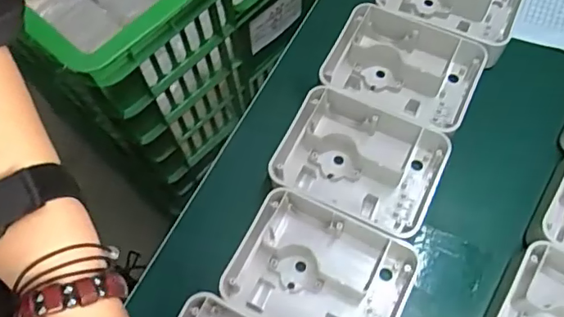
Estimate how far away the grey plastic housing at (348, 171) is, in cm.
45.0
